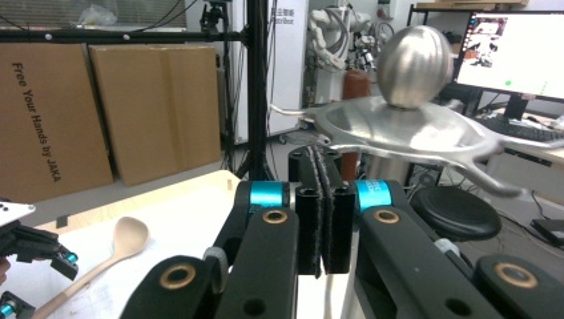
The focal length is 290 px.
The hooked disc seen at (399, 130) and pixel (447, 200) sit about 123.4 centimeters from each other.
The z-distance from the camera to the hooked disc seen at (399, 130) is 12.7 centimeters.
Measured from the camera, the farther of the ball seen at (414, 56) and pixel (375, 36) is pixel (375, 36).
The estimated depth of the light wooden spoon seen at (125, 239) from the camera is 58.3 centimeters.
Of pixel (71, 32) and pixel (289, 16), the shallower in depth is pixel (71, 32).
